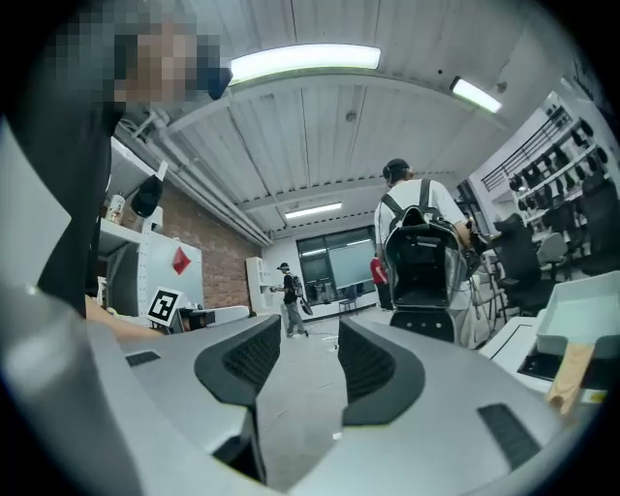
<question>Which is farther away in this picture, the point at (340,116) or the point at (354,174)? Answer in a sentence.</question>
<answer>The farther one is the point at (354,174).</answer>
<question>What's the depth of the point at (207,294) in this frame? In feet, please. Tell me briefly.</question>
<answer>Depth: 6.1 ft.</answer>
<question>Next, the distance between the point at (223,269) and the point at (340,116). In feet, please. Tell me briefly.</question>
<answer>9.9 ft</answer>
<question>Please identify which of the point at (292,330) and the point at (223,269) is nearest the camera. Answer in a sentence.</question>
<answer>The point at (223,269) sits closer.</answer>
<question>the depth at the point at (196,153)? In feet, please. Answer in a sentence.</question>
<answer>That's 4.8 ft.</answer>
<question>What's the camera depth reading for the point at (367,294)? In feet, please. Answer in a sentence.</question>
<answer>It's 13.4 ft away.</answer>
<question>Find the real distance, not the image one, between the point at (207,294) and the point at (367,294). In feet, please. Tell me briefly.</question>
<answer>Around 13.1 ft, point to point.</answer>
